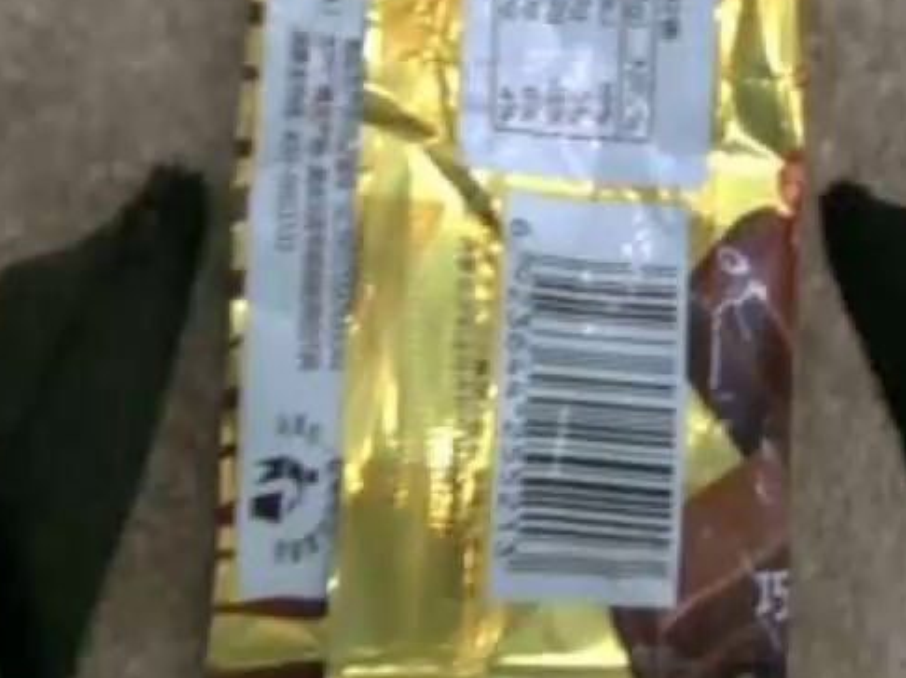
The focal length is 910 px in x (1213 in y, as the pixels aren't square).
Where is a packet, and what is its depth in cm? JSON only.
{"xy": [562, 585], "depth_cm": 11.6}
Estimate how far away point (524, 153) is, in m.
0.118
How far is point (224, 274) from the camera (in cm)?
12.7
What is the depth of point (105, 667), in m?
0.125
